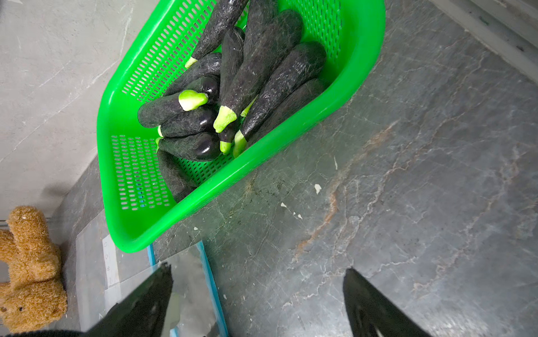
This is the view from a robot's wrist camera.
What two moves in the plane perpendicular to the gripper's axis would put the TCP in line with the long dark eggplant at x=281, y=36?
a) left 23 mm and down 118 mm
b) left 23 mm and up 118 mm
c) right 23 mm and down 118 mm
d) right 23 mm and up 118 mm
d)
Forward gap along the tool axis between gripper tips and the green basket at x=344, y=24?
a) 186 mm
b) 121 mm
b)
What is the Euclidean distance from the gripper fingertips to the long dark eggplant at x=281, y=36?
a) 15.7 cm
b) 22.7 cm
b)
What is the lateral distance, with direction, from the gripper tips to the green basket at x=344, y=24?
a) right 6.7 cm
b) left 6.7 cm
a)
